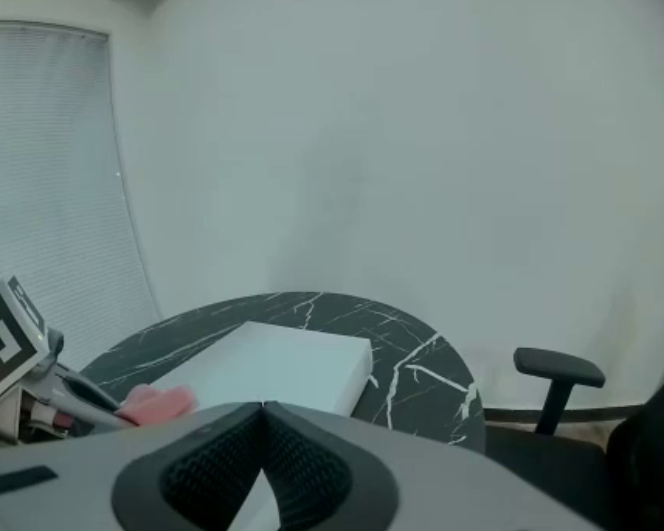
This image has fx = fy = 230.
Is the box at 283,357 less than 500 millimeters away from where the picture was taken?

Yes.

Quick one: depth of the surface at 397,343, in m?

0.430

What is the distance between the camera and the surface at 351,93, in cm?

77.4

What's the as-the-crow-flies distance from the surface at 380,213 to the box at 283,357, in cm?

68.0

